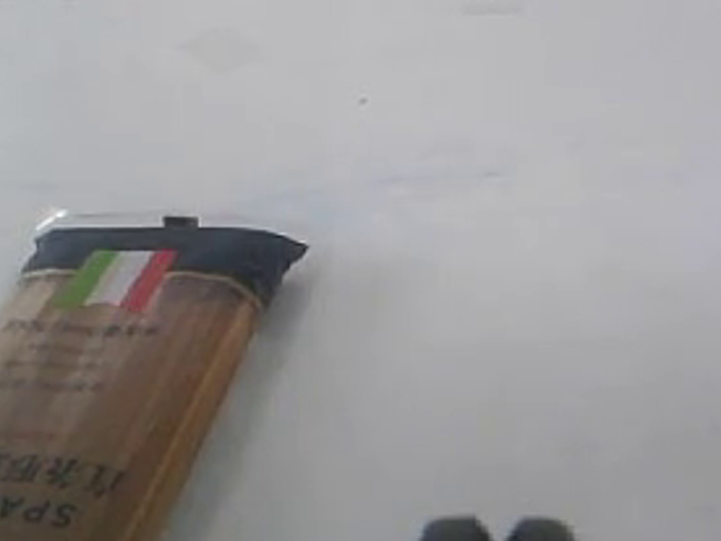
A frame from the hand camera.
<question>depth of point x=521, y=218
Measure in cm.</question>
<answer>46.8 centimeters, roughly.</answer>
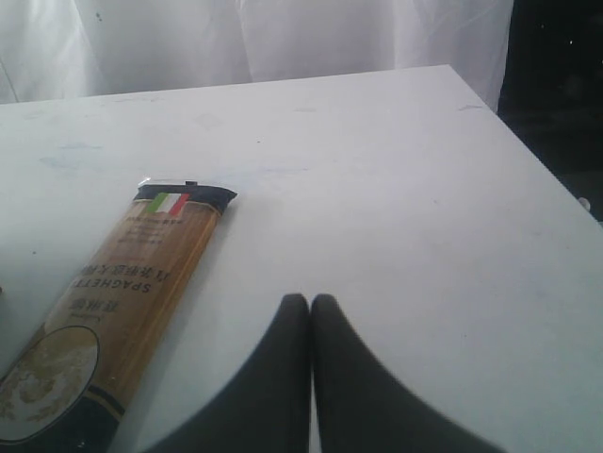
<question>depth of point x=206, y=346
Measure in cm.</question>
<answer>31.9 centimeters, roughly.</answer>
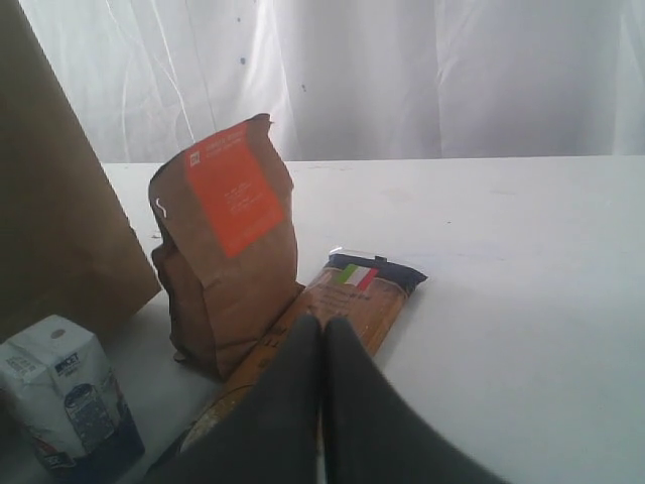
<question>depth of point x=247, y=317
Measure in cm.</question>
<answer>36.0 centimeters, roughly.</answer>
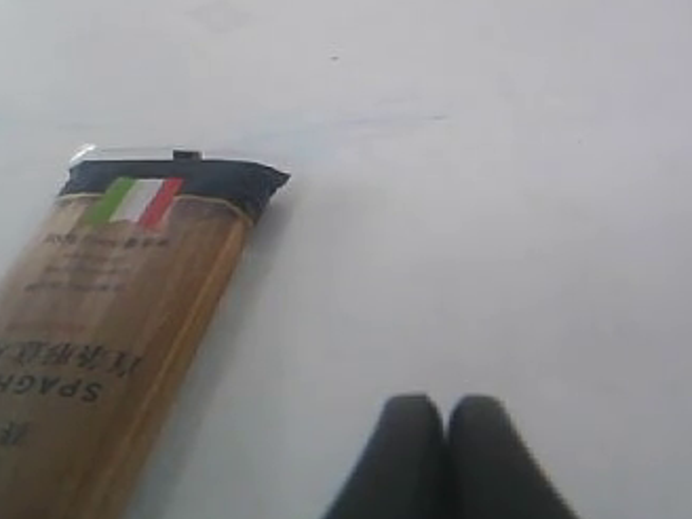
<question>depth of point x=336, y=290
Measure in cm.</question>
<answer>40.5 centimeters, roughly.</answer>
